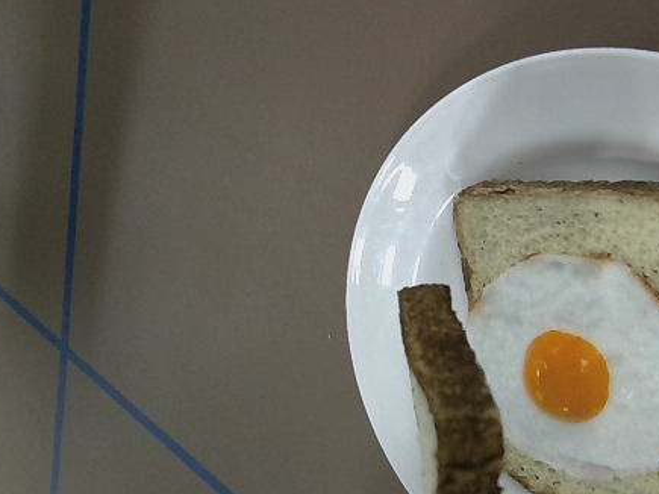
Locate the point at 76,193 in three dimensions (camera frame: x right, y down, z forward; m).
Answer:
(-0.182, -0.039, 0.524)

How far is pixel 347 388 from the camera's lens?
381 mm

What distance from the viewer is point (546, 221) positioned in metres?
0.26

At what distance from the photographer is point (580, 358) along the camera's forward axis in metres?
0.25

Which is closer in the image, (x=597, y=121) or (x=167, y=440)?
(x=597, y=121)

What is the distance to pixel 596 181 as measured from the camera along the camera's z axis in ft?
0.84

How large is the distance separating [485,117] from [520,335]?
8.6cm

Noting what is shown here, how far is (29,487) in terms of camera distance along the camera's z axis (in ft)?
2.21

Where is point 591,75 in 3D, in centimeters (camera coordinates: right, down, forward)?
(8.9, -5.8, 23.0)

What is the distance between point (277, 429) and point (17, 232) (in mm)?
305

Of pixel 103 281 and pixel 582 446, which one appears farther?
pixel 103 281

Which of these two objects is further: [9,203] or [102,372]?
[9,203]

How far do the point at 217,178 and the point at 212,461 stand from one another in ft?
0.63

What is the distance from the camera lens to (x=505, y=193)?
0.863ft

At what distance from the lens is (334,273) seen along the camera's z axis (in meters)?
0.37

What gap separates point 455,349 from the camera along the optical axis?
133mm

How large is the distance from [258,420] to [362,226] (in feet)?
0.59

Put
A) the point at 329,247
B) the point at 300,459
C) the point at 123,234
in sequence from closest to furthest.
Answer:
1. the point at 329,247
2. the point at 300,459
3. the point at 123,234

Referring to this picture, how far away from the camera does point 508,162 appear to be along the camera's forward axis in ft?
0.89

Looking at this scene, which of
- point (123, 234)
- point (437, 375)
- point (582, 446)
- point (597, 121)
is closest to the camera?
point (437, 375)

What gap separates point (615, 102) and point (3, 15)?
0.48m

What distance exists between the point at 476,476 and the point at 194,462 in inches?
16.23

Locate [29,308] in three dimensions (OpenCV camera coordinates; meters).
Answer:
(-0.247, 0.050, 0.606)
